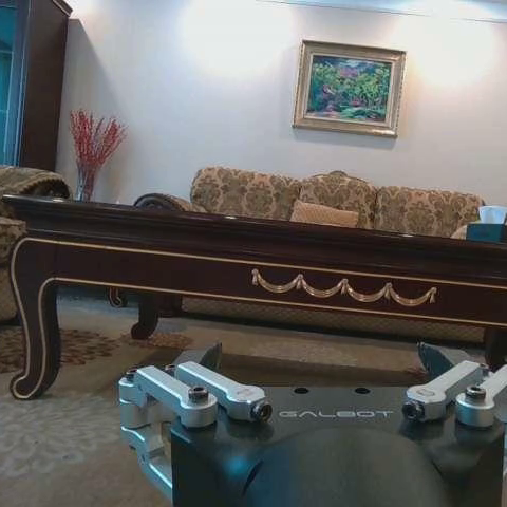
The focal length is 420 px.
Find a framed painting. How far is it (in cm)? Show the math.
Pixel: (350, 85)
Edge pixels: (298, 83), (400, 94)
Apparent span = sqrt((400 - 298)**2 + (94 - 83)**2) = 103 px
Actual span ~ 77.5 cm
Depth = focal length * actual span / apparent span = 420 * 77.5 / 103 = 316.0 cm
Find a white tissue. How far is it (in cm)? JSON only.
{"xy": [490, 213], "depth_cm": 140.2}
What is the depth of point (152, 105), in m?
3.163
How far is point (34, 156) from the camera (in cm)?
293.2
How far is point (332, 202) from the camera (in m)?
2.847
